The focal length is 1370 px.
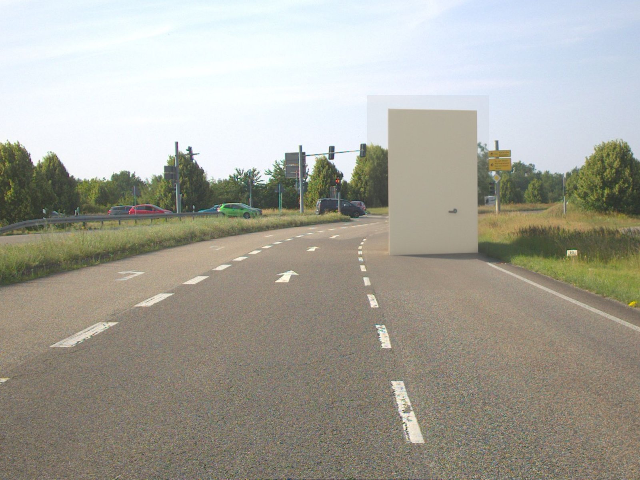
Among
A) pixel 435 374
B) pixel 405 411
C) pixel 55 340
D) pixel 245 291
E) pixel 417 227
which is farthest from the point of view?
pixel 417 227

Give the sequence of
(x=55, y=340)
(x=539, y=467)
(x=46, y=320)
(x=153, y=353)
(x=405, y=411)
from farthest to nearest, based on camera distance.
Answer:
(x=46, y=320) → (x=55, y=340) → (x=153, y=353) → (x=405, y=411) → (x=539, y=467)

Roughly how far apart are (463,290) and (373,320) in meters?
6.82

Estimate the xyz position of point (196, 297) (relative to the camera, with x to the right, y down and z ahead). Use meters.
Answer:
(-2.01, 0.92, 22.30)

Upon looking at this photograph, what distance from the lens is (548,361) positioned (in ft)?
44.3

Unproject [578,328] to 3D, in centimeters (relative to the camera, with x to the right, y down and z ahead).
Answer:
(326, 111, 1727)

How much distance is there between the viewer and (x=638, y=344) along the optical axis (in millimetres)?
15466

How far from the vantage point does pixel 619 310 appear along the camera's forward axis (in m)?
20.2

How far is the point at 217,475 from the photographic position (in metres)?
7.69

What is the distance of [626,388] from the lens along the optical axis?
11.6 metres

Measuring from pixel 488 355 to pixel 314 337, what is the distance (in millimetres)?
2554

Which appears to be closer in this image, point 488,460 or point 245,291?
point 488,460

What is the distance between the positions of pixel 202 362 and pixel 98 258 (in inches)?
870

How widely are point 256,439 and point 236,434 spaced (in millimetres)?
205

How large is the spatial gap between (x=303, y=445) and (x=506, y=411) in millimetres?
2127

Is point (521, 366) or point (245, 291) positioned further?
point (245, 291)

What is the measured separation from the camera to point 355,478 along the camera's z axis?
7635 mm

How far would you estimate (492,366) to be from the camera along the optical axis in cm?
1311

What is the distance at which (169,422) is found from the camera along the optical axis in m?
9.60

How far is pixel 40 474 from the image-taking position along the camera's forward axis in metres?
7.71

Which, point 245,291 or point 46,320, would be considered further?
point 245,291

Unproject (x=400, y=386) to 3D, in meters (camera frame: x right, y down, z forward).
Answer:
(0.68, 1.22, 11.54)

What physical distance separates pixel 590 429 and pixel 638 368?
3906 millimetres
